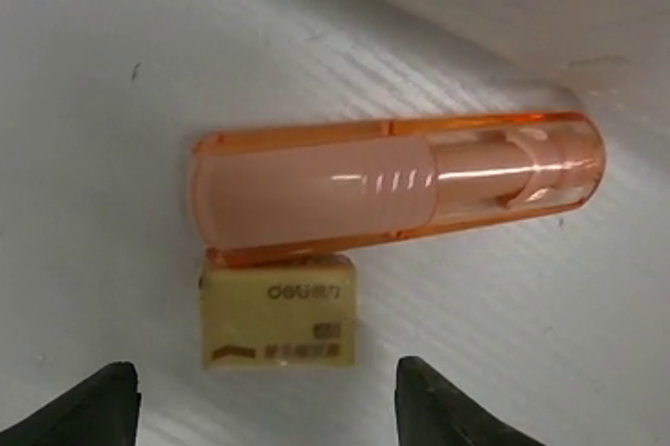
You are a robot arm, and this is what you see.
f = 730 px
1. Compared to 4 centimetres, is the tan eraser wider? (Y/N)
N
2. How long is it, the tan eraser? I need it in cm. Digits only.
3.2
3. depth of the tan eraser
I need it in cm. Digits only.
15.0
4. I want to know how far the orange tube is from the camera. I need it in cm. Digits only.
14.3
